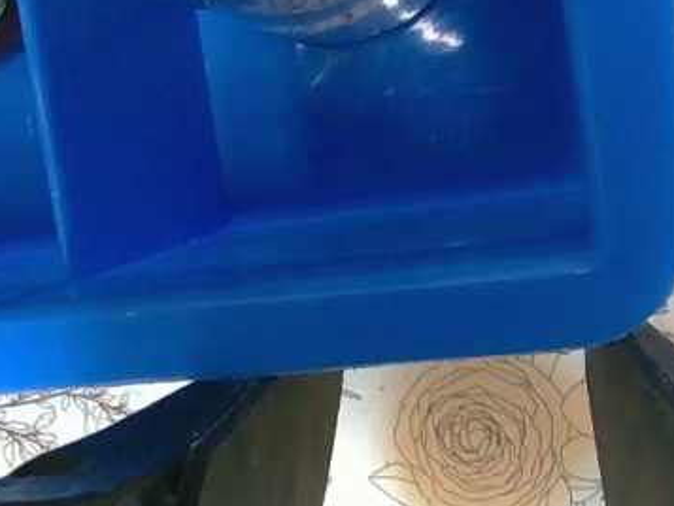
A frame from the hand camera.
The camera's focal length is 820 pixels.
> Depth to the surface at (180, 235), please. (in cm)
16.4 centimetres
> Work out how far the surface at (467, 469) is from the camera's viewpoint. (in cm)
18.8 centimetres
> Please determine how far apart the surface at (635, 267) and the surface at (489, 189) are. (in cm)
8.2 centimetres
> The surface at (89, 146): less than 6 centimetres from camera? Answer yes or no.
no
